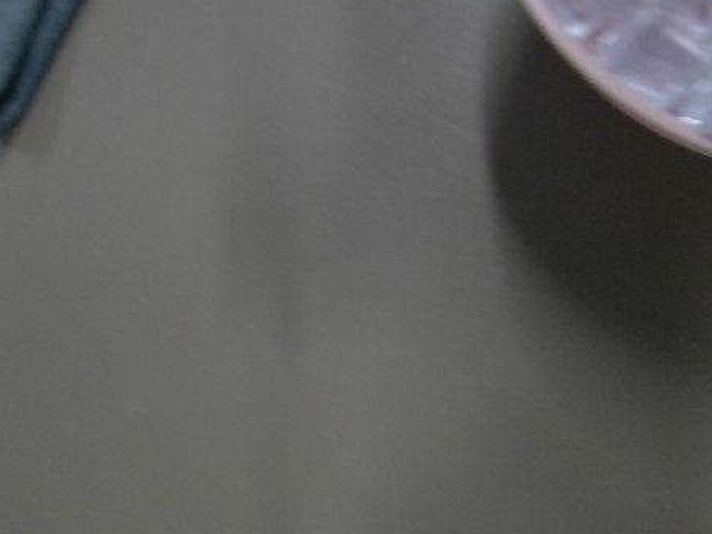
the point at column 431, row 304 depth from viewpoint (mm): 283
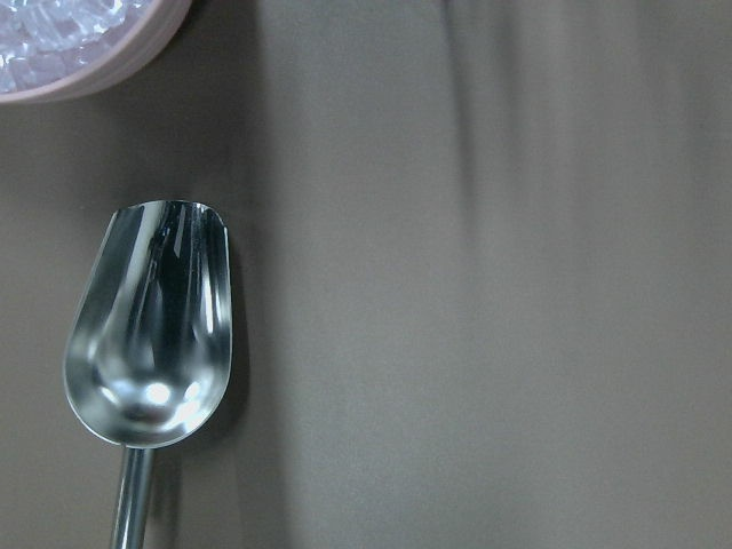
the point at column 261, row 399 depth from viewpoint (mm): 348
